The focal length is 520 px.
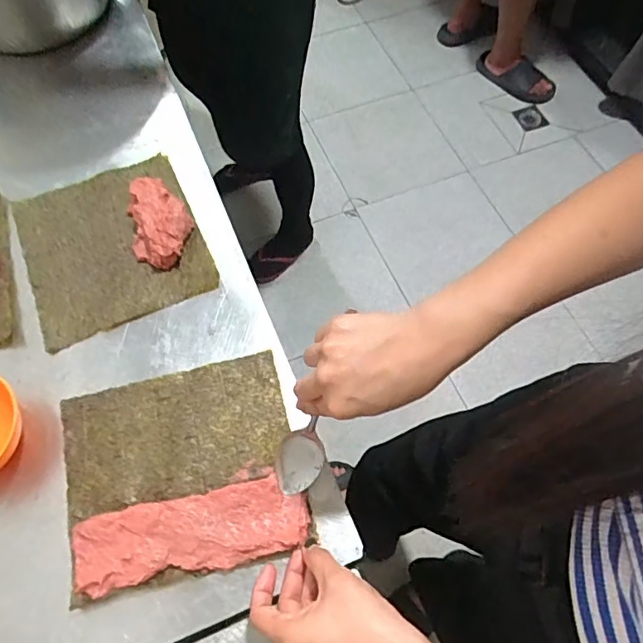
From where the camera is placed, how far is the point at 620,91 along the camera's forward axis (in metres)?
1.670

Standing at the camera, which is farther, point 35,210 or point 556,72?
point 556,72

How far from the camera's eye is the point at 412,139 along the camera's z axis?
176.5cm

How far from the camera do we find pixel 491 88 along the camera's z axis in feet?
6.093

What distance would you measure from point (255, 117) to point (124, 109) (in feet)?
1.928

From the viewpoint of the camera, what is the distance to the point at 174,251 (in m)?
0.546

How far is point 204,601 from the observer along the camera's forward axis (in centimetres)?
41.7

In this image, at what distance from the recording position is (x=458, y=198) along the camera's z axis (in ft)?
5.422

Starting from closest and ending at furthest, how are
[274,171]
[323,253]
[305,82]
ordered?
[274,171] < [323,253] < [305,82]

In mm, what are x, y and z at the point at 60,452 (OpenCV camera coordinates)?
(-238, 120, 472)

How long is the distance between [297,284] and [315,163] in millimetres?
472

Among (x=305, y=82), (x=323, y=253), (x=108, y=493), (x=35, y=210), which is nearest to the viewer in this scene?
(x=108, y=493)

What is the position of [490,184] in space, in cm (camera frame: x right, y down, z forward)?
(53.7, -43.8, 167.3)

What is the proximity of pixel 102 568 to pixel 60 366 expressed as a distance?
0.646 feet

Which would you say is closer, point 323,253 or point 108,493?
point 108,493

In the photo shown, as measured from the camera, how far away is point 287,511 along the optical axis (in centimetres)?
44.0

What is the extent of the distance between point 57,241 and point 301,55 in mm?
696

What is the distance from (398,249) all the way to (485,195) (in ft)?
1.110

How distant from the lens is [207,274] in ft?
1.808

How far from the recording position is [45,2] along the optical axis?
67.5 cm

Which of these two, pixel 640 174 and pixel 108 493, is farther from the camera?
pixel 108 493

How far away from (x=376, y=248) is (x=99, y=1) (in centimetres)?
99.8

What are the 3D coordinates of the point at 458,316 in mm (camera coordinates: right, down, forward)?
(90, -3, 347)
